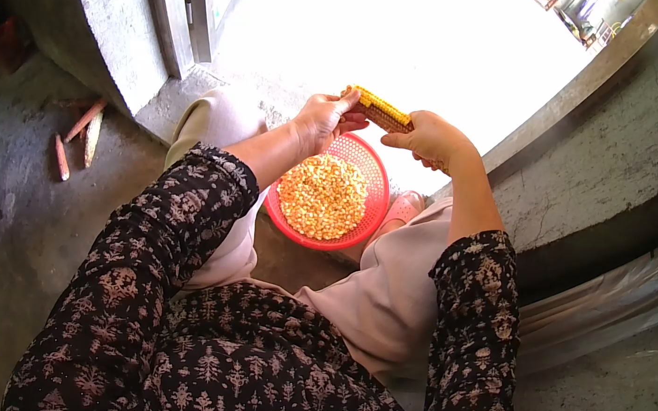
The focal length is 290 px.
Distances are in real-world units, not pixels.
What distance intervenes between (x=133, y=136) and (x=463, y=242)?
97.9 cm

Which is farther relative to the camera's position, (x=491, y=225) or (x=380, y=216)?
(x=380, y=216)

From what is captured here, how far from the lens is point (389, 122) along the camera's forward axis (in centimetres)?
39.7

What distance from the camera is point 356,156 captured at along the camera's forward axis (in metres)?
0.794

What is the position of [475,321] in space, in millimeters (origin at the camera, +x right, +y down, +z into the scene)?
(151, 122, 254)

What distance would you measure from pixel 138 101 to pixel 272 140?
0.728 m

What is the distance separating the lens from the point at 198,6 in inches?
24.01

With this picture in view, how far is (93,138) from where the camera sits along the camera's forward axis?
72.6 centimetres

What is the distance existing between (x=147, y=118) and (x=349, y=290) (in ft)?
2.661

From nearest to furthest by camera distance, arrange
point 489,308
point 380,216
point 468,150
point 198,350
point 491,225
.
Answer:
1. point 198,350
2. point 489,308
3. point 491,225
4. point 468,150
5. point 380,216

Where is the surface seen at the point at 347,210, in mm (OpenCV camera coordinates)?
(47, 12, 743)

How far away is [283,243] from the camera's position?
0.794m

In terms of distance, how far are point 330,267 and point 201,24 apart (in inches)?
32.41

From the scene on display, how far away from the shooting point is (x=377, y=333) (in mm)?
348

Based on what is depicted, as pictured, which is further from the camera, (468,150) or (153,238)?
(468,150)

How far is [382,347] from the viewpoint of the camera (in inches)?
13.58

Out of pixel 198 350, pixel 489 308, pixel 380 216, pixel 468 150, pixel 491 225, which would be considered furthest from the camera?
pixel 380 216

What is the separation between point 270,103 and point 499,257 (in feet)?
2.559

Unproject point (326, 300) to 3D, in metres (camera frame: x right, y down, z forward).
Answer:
(-0.003, 0.144, 0.420)

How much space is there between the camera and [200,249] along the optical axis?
287 mm

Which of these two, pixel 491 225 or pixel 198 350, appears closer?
pixel 198 350

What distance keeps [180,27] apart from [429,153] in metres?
0.769

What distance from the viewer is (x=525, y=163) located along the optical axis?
455 mm
